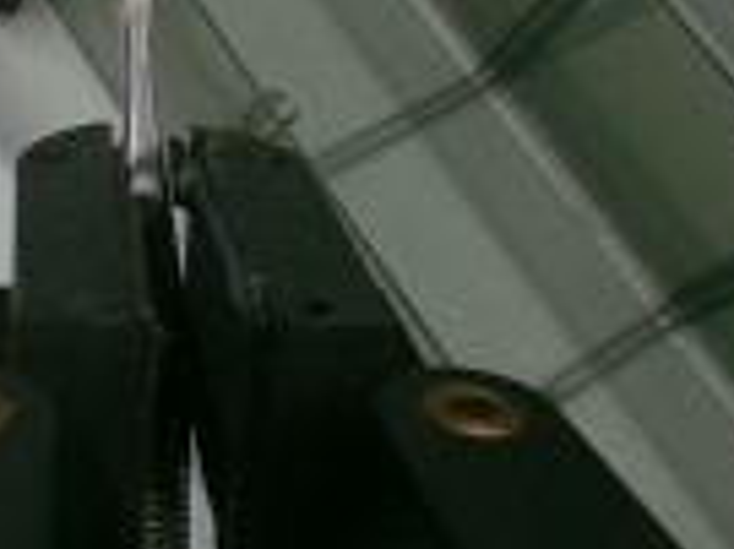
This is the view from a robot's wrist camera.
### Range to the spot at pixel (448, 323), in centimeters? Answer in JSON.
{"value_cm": 19.5}

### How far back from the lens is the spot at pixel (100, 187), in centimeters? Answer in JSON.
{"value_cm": 9.2}

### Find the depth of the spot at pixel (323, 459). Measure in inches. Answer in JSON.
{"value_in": 3.2}

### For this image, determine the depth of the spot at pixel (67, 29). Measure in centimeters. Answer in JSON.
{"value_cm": 18.7}

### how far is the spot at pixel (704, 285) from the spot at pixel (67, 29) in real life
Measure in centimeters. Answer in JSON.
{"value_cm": 10.7}

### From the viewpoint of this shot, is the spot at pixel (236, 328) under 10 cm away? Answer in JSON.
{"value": true}

